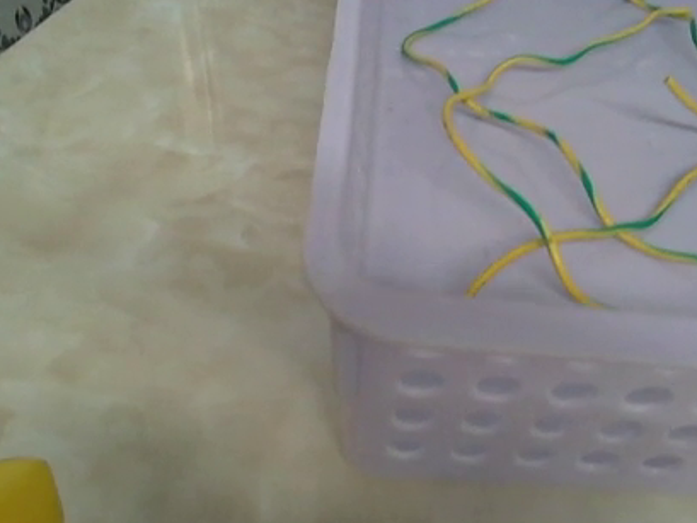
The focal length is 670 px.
Operator: what is distance of the spot at pixel (5, 416) to the camera
Robot: 18.2 cm
Operator: Let me know whether the spot at pixel (244, 14) is farther from the camera than 67 cm. Yes or no?
Robot: no
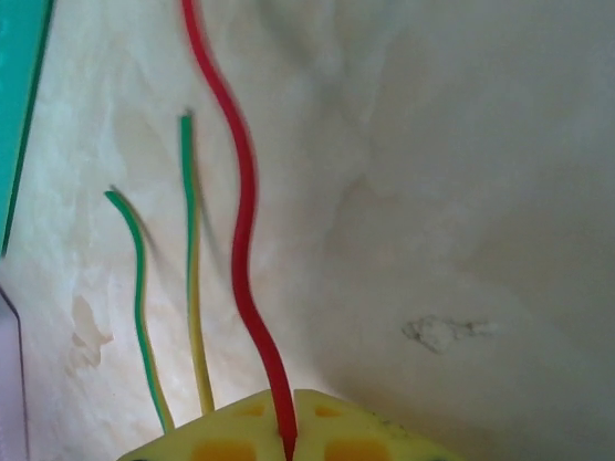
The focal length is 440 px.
Operator: what is distance of the spot at pixel (423, 370) to the camera
Robot: 8.1 cm
Operator: Let me know whether the spot at pixel (460, 37) is farther from the camera than 3 cm. Yes or no?
Robot: yes
